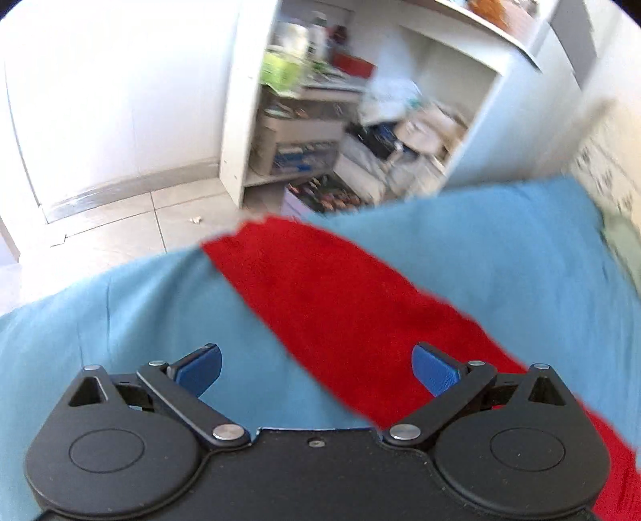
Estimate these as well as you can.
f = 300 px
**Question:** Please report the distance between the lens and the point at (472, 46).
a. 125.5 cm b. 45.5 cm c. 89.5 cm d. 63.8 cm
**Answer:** b

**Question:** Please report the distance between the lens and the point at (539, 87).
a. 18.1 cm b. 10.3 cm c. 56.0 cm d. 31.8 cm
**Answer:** c

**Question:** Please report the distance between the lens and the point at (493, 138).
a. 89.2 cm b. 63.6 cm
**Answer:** b

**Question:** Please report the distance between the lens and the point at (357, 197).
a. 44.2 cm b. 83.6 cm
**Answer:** b

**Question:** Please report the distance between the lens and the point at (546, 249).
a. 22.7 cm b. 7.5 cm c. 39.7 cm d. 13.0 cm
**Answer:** c

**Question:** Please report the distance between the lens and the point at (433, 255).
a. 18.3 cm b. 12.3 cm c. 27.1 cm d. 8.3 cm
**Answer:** c

